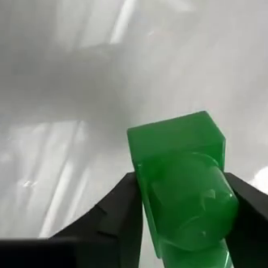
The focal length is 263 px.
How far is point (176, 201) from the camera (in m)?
0.08
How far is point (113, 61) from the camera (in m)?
0.14
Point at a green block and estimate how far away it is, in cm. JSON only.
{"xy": [185, 192], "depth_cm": 7.9}
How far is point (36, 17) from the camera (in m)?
0.12
